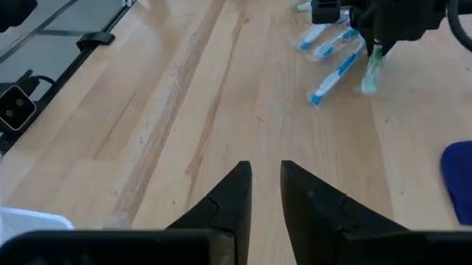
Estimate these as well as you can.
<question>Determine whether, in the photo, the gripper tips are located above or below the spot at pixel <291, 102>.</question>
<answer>The gripper tips appear below the spot at pixel <291, 102> in the photo.</answer>
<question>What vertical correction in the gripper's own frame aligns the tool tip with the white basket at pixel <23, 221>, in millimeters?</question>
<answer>Move the gripper 70 millimeters down.</answer>
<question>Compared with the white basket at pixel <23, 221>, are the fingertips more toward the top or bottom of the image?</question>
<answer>The fingertips are nearer the top of the image than the white basket at pixel <23, 221>.</answer>
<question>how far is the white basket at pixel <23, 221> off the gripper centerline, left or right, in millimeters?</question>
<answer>Close to 151 millimeters to the left.</answer>
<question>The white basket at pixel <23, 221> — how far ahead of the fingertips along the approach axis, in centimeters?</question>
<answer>Roughly 5.4 centimeters ahead of the tips.</answer>
